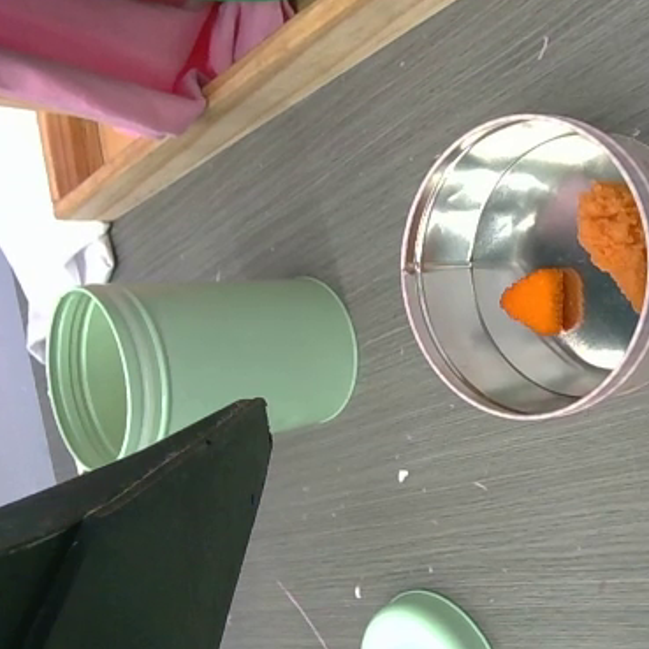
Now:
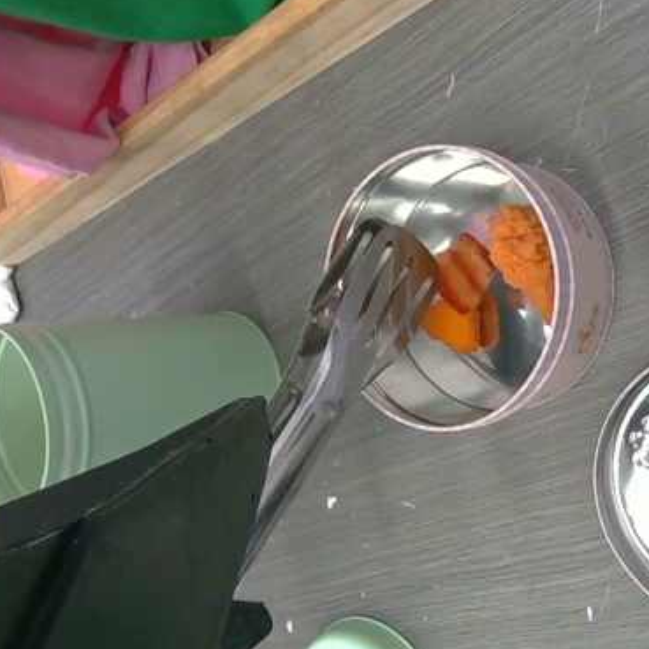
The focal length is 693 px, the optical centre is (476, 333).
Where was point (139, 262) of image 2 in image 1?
[224, 224]
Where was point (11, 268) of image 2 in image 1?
[107, 223]
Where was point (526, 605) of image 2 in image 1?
[597, 600]
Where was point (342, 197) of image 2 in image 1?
[424, 165]
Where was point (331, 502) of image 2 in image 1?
[402, 475]
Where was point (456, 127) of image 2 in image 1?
[547, 93]
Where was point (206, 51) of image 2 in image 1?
[293, 10]
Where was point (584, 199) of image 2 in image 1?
out of view
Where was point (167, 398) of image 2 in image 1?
[245, 364]
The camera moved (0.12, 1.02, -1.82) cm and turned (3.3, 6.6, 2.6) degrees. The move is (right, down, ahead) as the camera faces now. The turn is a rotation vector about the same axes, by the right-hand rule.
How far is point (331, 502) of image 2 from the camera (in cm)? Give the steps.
Same point in image 1: (402, 475)
Lens distortion: small
Corrected for the turn = (402, 475) rotated by (-3.3, -6.6, -2.6) degrees = (326, 525)
Disparity in y = 525 − 502 = 23 px
Pixels from centre = 525 − 333 = 192 px
Depth = (focal length × move down − pixels from centre × move ahead) ÷ disparity = (693 × 1.02 − 192 × (-1.82)) ÷ 23 = (706.86 − (-349.44)) ÷ 23 = 1056.3 ÷ 23 = 45.9 cm
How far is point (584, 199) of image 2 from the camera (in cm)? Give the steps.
Same point in image 1: out of view, so can't triangulate
Depth by eye ≈ 35.1 cm
